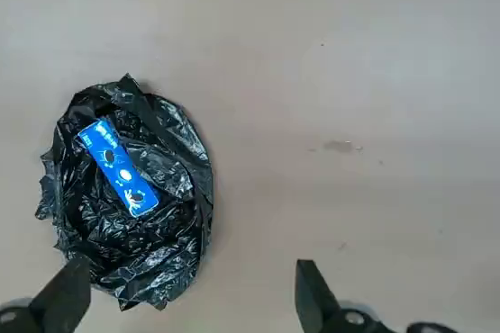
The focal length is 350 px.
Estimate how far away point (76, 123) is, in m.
0.595
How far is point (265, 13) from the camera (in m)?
0.616
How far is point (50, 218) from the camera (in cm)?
67.6
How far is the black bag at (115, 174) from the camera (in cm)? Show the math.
Real size ≈ 34.9 cm
Endpoints: (59, 119), (200, 259)
Apparent size = √((200 − 59)² + (259 − 119)²) = 199 px
Distance from the camera = focal length × real size / apparent size = 350 × 34.9 / 199 = 61.4 cm
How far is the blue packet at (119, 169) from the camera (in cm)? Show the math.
Real size ≈ 17.7 cm
Endpoints: (91, 125), (147, 212)
Apparent size = √((147 − 91)² + (212 − 125)²) = 103 px
Distance from the camera = focal length × real size / apparent size = 350 × 17.7 / 103 = 60.1 cm
